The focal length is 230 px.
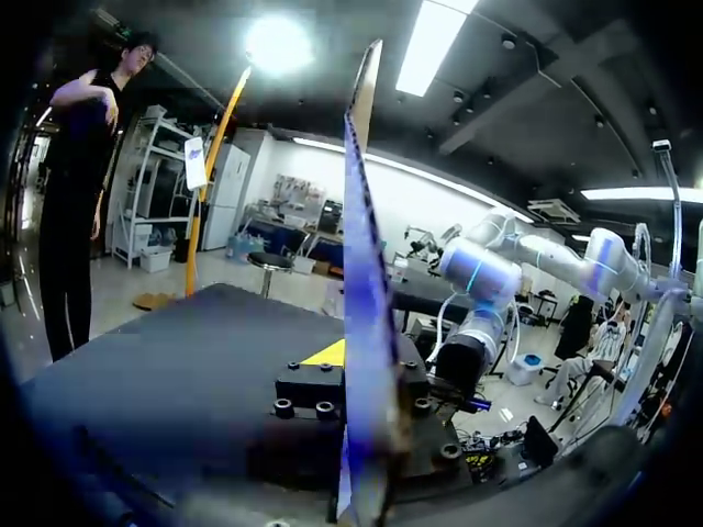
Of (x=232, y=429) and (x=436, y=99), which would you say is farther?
(x=436, y=99)

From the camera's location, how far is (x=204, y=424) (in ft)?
0.66

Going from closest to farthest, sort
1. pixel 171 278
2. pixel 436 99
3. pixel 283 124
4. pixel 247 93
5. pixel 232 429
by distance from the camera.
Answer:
1. pixel 232 429
2. pixel 171 278
3. pixel 436 99
4. pixel 247 93
5. pixel 283 124

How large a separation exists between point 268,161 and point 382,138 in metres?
2.57

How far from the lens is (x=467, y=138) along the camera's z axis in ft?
10.34

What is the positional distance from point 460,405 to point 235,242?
3791mm

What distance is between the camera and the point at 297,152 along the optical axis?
4712 mm

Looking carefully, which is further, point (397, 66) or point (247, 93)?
point (247, 93)

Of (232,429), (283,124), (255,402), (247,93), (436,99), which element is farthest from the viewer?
(283,124)

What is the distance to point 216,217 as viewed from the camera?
347.6cm

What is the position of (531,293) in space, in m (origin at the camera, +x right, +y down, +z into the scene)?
(4.638, 0.939, 4.717)

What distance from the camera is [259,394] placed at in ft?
1.01

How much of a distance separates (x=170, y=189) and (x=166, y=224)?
0.48 m

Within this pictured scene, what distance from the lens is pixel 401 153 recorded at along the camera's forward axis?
4486 mm

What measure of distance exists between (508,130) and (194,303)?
167.68 inches

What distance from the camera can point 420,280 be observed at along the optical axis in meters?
1.88

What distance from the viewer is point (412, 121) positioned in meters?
3.75

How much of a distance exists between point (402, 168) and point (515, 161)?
2526 mm

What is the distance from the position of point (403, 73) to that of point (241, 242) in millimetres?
3211

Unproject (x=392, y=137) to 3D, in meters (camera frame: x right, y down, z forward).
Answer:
(0.830, -2.551, 4.417)

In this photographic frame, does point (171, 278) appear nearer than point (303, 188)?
Yes

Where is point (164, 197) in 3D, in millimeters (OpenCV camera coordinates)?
(-2437, -783, 2176)

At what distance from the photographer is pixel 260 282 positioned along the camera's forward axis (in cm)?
291.4
